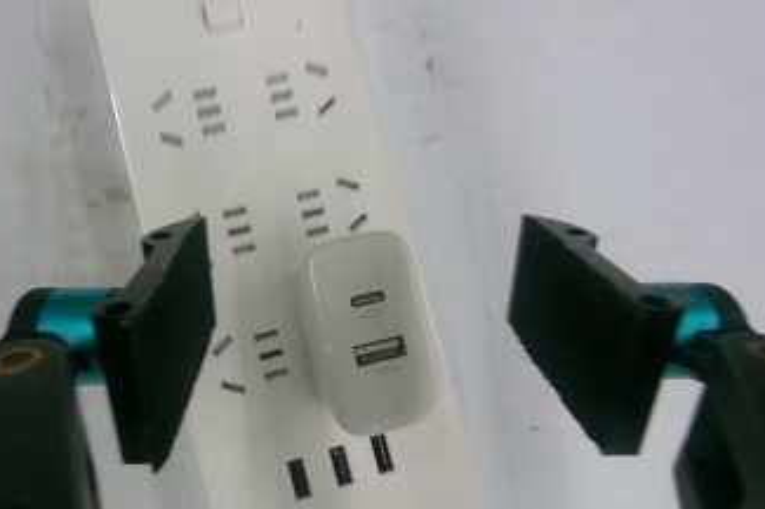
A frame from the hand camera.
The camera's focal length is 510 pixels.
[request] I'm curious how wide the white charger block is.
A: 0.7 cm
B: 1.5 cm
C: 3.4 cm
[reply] C
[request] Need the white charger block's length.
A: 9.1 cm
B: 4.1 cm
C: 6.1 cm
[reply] C
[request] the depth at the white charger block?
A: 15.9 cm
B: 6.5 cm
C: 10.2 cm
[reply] A
